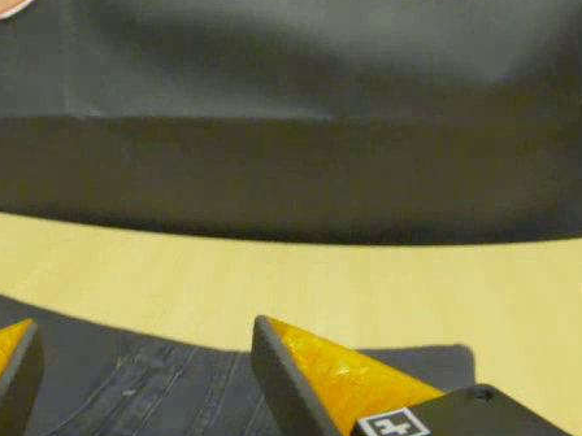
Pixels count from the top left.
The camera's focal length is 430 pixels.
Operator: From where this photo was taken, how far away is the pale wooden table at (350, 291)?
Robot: approx. 18 inches
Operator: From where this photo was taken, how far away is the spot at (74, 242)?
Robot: approx. 21 inches
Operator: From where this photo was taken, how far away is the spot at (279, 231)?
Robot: approx. 22 inches
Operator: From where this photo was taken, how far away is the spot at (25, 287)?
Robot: approx. 17 inches
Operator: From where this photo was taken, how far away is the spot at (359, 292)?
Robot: approx. 18 inches
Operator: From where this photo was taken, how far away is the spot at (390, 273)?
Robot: approx. 20 inches
